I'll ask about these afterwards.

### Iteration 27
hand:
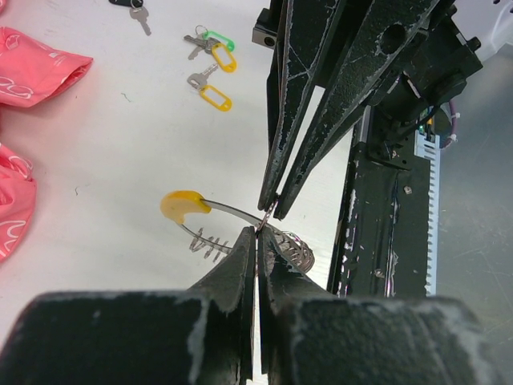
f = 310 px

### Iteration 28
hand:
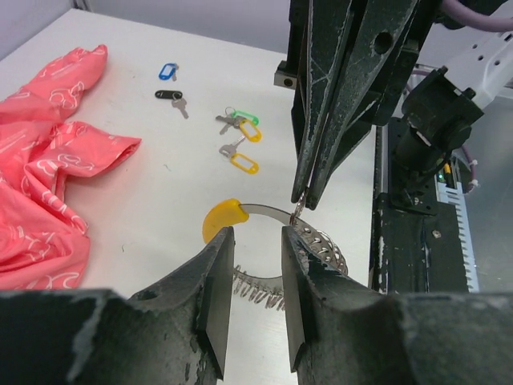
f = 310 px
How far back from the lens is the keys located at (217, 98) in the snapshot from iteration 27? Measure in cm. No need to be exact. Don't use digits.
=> Forty-two centimetres
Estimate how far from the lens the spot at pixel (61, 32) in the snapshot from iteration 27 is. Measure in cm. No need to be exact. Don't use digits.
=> Forty-one centimetres
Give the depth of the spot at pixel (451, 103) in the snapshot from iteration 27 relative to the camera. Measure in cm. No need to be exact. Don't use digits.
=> Fifty centimetres
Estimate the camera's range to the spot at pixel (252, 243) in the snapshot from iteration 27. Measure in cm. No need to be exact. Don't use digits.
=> Twelve centimetres
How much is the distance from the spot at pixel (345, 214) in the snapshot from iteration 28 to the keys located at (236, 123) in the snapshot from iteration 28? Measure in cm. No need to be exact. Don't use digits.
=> Twenty-three centimetres
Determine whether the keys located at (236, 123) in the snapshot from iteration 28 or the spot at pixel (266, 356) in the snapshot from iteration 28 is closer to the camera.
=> The spot at pixel (266, 356) in the snapshot from iteration 28
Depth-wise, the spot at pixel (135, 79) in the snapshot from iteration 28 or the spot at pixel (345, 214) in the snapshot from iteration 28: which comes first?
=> The spot at pixel (345, 214) in the snapshot from iteration 28
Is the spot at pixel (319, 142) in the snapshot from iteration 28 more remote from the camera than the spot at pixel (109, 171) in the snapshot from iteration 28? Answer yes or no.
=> No
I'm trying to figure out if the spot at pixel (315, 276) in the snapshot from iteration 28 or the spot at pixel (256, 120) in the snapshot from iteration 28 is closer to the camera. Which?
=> The spot at pixel (315, 276) in the snapshot from iteration 28
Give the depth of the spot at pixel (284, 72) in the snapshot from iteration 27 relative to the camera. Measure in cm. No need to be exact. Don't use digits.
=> Twelve centimetres
